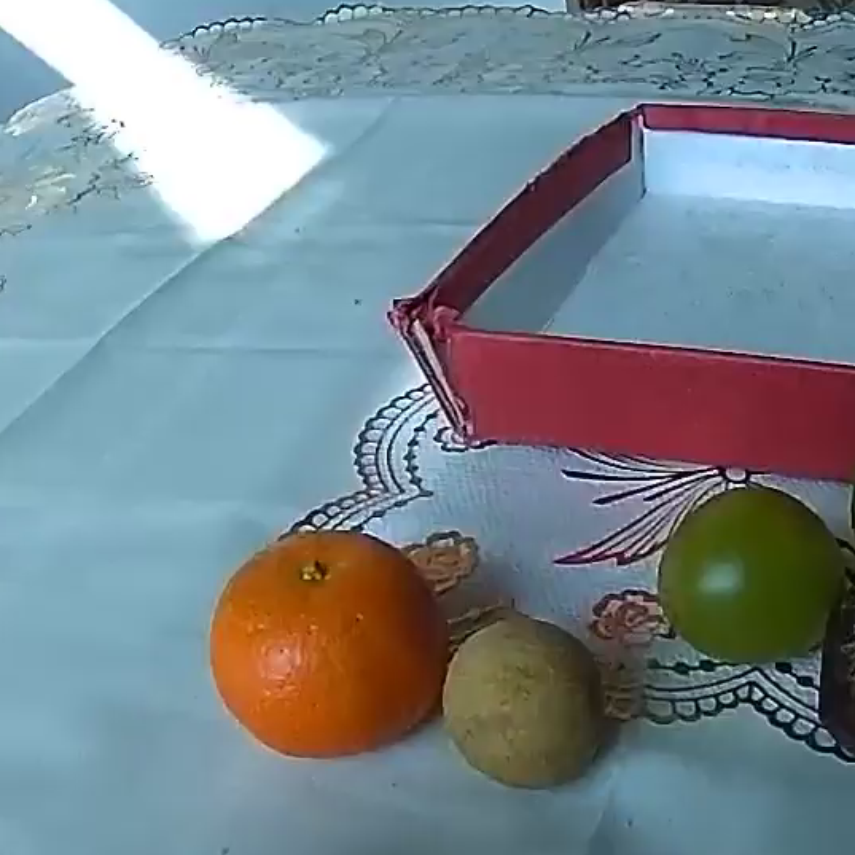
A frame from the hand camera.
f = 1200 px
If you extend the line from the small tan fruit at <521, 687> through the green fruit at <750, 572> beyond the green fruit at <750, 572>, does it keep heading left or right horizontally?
Right.

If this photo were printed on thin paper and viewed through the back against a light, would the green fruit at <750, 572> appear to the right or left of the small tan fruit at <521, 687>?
Left.

